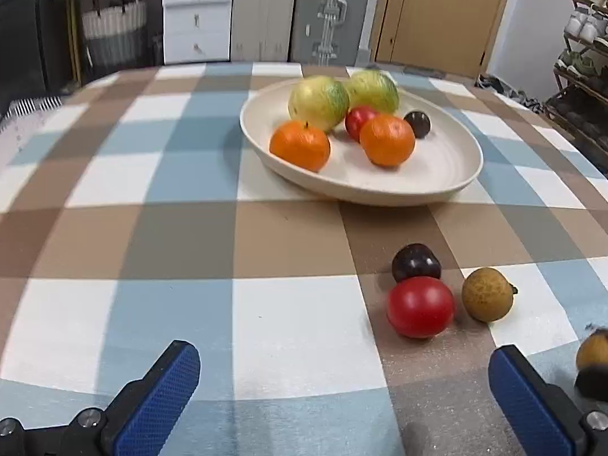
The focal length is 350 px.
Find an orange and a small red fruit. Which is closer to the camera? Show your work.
Orange: at (297, 144), depth ≈ 25.1 cm
Small red fruit: at (420, 304), depth ≈ 17.5 cm
Compare the depths: 17.5 < 25.1
Answer: small red fruit
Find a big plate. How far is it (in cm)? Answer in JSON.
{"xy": [444, 161], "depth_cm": 32.7}
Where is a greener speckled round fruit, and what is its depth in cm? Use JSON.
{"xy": [488, 293], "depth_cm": 19.1}
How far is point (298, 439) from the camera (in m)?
0.141
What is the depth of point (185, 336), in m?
0.168
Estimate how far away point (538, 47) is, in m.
1.902
